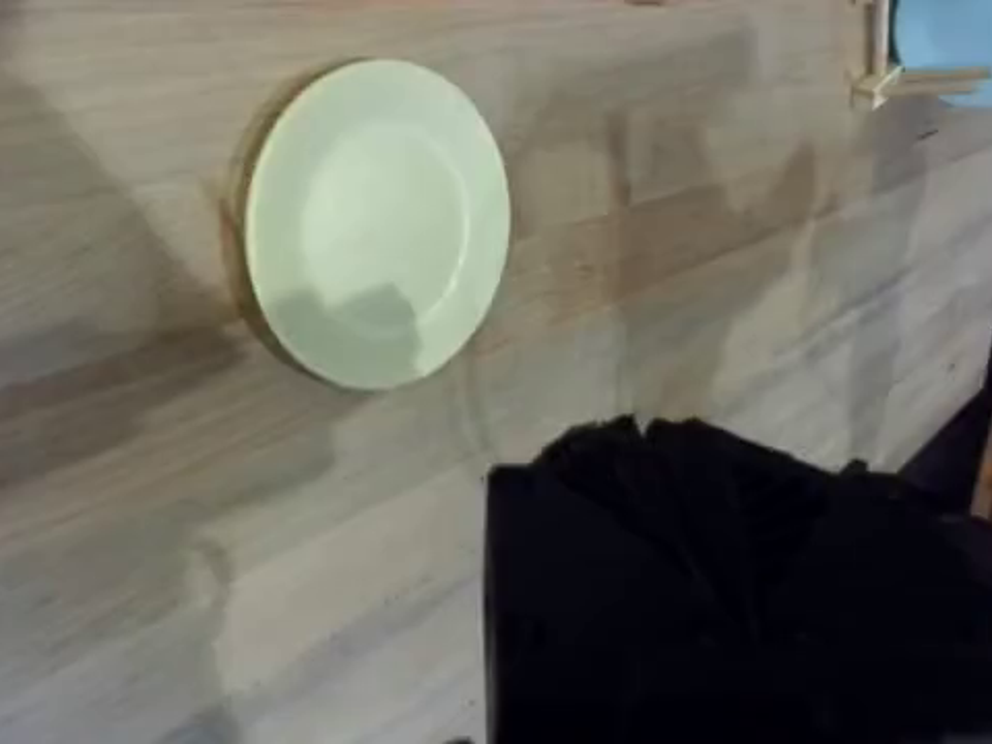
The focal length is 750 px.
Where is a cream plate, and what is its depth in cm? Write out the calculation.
Position in the image: (381, 205)
Edge pixels: (378, 60), (378, 387)
Apparent span = 387 - 60 = 327 px
Physical span ≈ 11.5 cm
Depth = focal length · physical span / apparent span = 750 · 11.5 / 327 = 26.4 cm
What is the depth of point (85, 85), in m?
0.201
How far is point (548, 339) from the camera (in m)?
0.357
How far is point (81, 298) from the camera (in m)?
0.213
